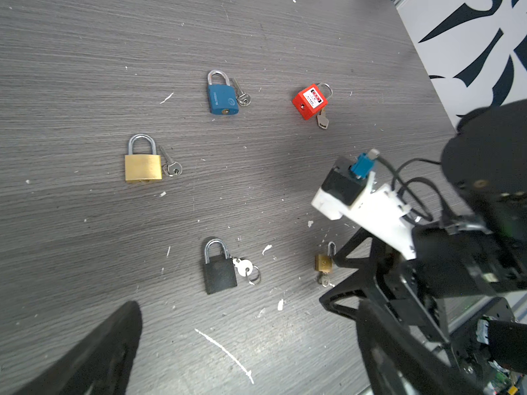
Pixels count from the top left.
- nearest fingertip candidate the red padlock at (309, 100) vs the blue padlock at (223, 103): The blue padlock
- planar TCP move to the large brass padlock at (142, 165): Left: 107 millimeters; up: 4 millimeters
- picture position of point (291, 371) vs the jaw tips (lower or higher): Lower
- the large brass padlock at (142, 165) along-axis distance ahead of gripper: 159 millimeters
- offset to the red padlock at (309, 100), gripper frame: Right: 103 millimeters; up: 47 millimeters; forward: 305 millimeters
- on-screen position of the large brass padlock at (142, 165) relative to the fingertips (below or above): Above
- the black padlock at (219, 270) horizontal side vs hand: Left
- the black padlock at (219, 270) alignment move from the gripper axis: Left: 26 millimeters; down: 86 millimeters
